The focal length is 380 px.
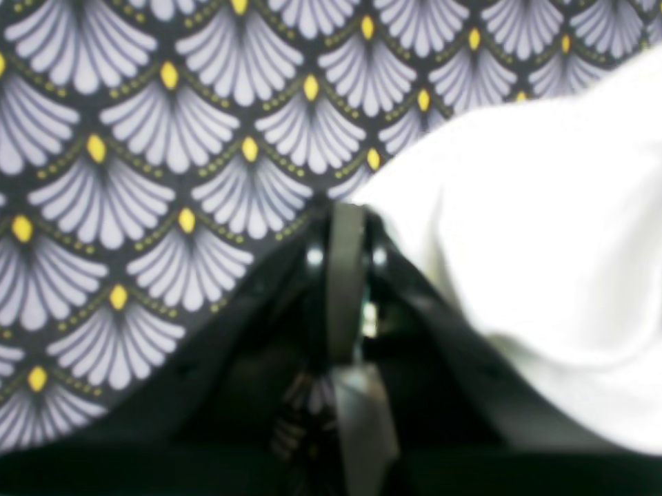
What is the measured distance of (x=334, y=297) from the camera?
104mm

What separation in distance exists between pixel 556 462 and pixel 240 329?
0.05m

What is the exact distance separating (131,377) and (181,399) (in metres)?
0.10

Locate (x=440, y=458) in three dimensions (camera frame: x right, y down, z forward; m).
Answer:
(0.012, 0.023, 0.040)

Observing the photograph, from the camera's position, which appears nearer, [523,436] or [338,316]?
[523,436]

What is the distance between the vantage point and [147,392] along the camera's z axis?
2.31 inches

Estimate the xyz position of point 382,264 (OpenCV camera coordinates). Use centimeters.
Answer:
(1.3, 0.4, 9.3)

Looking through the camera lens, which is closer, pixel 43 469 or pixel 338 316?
pixel 43 469

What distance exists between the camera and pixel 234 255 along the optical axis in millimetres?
142

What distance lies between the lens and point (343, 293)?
0.10 metres

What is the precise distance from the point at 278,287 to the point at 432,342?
36 mm

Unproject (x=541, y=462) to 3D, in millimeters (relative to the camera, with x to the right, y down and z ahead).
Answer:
(23, 23, 40)

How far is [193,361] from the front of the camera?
6.5cm

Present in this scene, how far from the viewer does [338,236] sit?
4.17 inches

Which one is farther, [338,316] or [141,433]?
[338,316]

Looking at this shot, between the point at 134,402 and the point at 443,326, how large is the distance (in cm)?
5.5

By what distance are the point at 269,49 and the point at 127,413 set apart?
0.13 m

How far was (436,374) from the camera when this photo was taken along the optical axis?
0.07m

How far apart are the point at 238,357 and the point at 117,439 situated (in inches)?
0.86

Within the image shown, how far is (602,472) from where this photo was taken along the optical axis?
1.53 inches

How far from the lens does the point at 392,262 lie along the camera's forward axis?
0.09 m
